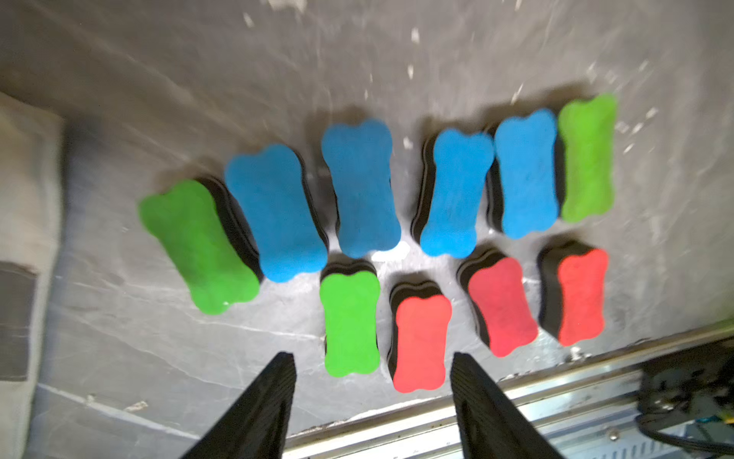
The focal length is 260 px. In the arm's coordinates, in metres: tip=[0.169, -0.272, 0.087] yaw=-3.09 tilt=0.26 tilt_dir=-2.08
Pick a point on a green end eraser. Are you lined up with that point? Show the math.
Green end eraser: at (350, 284)
Going straight down, the gripper lands at: (353, 280)
Error right in the picture ≈ -0.002 m
Error up in the picture ≈ -0.002 m
Picture right, in the arm's axes = (cos(yaw), sin(yaw)) = (cos(-3.09), sin(-3.09)) = (-0.999, -0.052)
Picture up, in the arm's axes = (-sin(yaw), cos(yaw)) = (0.052, -0.999)
Move = error right × picture right + error up × picture up = -0.002 × (-0.999, -0.052) + (-0.002) × (0.052, -0.999) = (0.002, 0.002) m
Target = tip + move = (0.169, -0.272) + (0.002, 0.002) = (0.171, -0.270) m
Distance to move = √(0.002² + 0.002²) = 0.003 m
Lined up (within 0.02 m)? 0.003 < 0.02, so yes
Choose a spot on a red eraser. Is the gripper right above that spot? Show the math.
Red eraser: at (490, 276)
Going straight down, the gripper lands at: (353, 280)
Error right in the picture ≈ 0.093 m
Error up in the picture ≈ -0.004 m
Picture right, in the arm's axes = (cos(yaw), sin(yaw)) = (cos(-3.09), sin(-3.09)) = (-0.999, -0.052)
Picture up, in the arm's axes = (-sin(yaw), cos(yaw)) = (0.052, -0.999)
Move = error right × picture right + error up × picture up = 0.093 × (-0.999, -0.052) + (-0.004) × (0.052, -0.999) = (-0.093, -0.001) m
Target = tip + move = (0.169, -0.272) + (-0.093, -0.001) = (0.076, -0.273) m
Distance to move = √((-0.093)² + (-0.001)²) = 0.093 m
Lined up (within 0.02 m)? 0.093 ≥ 0.02, so no
